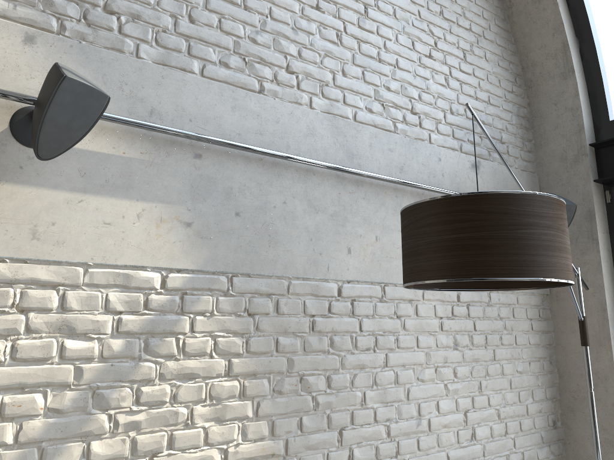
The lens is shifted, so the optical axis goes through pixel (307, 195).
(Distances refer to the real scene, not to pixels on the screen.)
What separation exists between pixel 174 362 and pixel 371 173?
1.24m

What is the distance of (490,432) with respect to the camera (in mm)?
2789

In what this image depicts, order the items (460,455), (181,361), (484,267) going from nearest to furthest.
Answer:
(484,267)
(181,361)
(460,455)

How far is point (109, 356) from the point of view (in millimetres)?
1747

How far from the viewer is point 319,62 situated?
101 inches

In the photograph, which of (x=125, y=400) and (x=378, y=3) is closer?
(x=125, y=400)

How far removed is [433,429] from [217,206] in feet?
4.96

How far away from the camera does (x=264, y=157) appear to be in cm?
226

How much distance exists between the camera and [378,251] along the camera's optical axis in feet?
8.36

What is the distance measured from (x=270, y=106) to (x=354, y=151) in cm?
50

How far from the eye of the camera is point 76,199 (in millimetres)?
1778

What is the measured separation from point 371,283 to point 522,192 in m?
1.03

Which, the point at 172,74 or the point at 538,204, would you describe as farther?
the point at 172,74

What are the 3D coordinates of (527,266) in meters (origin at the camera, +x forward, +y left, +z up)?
(1.57, -0.65, -0.21)

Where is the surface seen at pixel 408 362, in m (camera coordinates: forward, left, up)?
(2.53, -0.48, -0.79)

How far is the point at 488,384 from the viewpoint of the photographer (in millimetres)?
2852

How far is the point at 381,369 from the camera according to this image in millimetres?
2434

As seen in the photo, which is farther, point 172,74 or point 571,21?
point 571,21

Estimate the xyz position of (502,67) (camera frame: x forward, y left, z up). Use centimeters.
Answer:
(354, -130, 85)

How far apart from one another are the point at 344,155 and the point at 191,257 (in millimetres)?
929

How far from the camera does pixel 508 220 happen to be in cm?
160

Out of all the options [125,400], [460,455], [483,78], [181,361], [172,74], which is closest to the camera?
[125,400]

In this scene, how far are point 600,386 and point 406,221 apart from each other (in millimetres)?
2070
